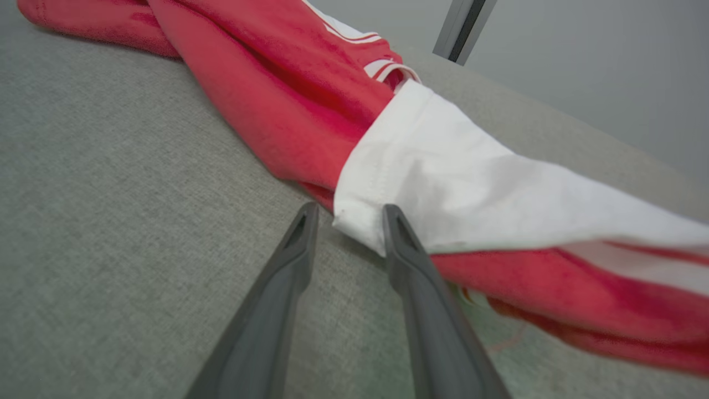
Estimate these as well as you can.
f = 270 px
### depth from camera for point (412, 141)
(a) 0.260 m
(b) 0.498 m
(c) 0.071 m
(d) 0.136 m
d

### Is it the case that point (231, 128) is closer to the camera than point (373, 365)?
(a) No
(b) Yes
a

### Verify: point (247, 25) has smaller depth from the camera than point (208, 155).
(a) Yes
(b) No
b

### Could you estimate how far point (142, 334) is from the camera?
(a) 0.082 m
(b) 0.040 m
a

